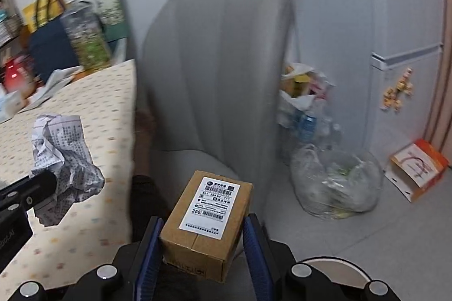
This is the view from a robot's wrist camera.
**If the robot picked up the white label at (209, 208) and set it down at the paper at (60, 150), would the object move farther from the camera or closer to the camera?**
Farther

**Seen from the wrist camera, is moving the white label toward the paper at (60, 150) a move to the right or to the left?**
Left

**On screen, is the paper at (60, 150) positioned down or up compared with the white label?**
Up

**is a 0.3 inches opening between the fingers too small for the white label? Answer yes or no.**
Yes

